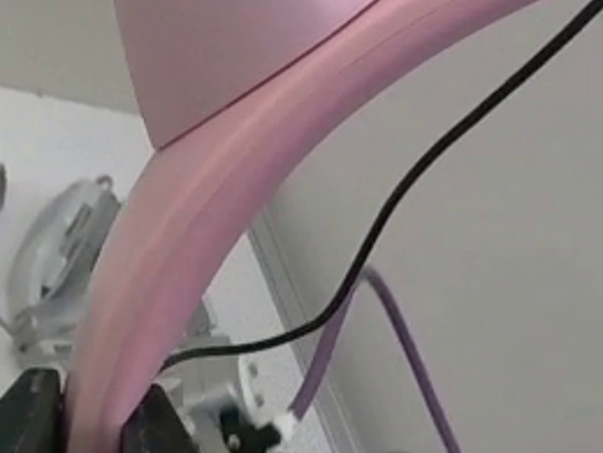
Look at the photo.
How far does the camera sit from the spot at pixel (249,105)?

0.111 metres

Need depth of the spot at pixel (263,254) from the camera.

1.073 metres

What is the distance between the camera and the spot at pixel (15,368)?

0.725 metres

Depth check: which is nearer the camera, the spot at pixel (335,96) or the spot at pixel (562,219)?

the spot at pixel (335,96)

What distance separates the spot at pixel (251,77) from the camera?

0.112 metres

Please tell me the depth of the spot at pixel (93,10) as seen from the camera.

0.877 metres

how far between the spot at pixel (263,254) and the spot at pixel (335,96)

0.968 metres

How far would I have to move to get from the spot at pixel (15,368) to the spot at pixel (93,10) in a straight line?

0.361 metres

